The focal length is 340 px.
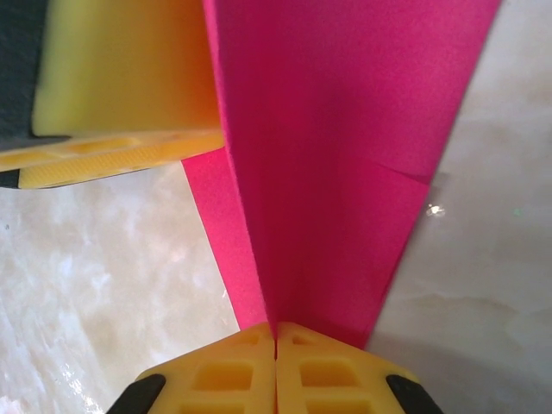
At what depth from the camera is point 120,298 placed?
0.453 ft

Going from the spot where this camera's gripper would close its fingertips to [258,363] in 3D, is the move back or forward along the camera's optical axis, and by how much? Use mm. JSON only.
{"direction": "back", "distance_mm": 26}

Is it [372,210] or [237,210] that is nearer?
[372,210]

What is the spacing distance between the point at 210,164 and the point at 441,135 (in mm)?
68

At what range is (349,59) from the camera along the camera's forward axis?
85mm

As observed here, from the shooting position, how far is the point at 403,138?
0.08m

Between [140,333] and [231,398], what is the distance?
89 millimetres

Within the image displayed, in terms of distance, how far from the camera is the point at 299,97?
0.09m

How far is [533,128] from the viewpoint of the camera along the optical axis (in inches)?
2.62

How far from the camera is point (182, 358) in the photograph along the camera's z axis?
7.0cm

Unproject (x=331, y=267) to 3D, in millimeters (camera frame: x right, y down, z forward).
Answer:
(15, 15, 90)

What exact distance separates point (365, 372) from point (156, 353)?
0.299 feet

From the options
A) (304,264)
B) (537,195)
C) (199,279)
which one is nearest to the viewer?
(537,195)

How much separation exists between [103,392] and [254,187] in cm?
12.0

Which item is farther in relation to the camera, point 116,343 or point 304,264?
point 116,343

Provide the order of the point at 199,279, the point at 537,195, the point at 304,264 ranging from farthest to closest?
the point at 199,279 > the point at 304,264 > the point at 537,195

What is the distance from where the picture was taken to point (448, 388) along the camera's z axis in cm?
7.5

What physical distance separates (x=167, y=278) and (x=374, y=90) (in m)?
0.09

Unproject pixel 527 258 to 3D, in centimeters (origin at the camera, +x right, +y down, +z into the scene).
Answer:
(5.0, 1.0, 6.7)

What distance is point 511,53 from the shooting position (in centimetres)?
6.8

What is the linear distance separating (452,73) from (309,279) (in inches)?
2.38

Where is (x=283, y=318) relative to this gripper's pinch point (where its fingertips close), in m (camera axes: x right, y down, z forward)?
(0.001, -0.004, 0.005)

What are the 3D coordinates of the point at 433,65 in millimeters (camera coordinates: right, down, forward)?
(35, -33, 76)

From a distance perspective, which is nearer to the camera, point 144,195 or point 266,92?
point 266,92

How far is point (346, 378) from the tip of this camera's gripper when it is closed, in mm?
27

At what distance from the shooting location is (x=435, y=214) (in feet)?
0.25

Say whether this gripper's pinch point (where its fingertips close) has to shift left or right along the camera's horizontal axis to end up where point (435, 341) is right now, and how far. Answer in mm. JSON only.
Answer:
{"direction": "right", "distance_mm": 35}
